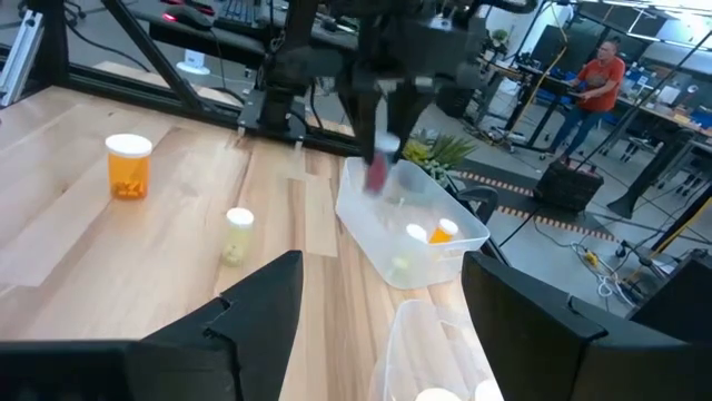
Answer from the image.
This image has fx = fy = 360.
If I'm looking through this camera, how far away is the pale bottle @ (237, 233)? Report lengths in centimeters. 36.4 centimeters.
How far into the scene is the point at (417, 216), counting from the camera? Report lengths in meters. 0.571 meters.
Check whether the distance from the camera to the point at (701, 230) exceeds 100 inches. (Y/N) Y.
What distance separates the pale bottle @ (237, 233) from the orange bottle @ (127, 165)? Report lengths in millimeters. 154 millimeters.
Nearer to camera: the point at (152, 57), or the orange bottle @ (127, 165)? The orange bottle @ (127, 165).
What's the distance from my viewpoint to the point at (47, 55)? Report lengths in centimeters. 55.3 centimeters.
